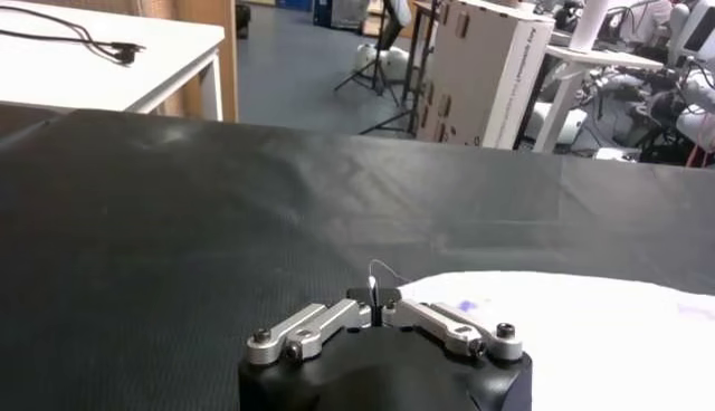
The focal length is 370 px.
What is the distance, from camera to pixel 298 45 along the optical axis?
3.512 meters

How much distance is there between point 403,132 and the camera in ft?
7.246

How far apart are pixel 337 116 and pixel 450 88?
0.957 metres

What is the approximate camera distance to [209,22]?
1694 mm

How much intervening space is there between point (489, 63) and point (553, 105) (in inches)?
14.61

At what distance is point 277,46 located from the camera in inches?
134.43

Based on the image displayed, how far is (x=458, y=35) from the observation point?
139.0 centimetres

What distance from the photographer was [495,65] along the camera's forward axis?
110.8 centimetres

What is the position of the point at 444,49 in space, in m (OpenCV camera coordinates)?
(0.366, -0.669, 1.558)

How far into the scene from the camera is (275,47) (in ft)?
11.055

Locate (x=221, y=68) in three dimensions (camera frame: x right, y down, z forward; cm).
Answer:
(-65.0, -65.6, 173.7)

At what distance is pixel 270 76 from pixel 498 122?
2057 mm

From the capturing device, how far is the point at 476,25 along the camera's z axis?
1239 millimetres

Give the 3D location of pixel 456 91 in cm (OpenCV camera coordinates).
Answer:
(38.1, -44.8, 142.0)

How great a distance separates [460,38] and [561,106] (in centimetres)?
44.3

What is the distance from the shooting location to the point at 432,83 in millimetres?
1689
